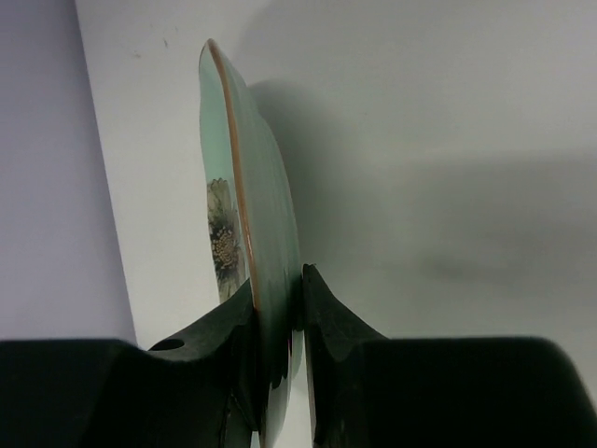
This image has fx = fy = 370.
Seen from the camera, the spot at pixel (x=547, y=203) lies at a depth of 12.9 centimeters.
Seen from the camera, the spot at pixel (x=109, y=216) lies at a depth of 44.7 centimeters.
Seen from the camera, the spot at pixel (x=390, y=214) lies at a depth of 17.4 centimeters.
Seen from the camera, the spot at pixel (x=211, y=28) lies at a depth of 24.6 centimeters.
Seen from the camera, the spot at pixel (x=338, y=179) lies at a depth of 19.0 centimeters.
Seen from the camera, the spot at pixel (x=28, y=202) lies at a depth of 38.8 centimeters.
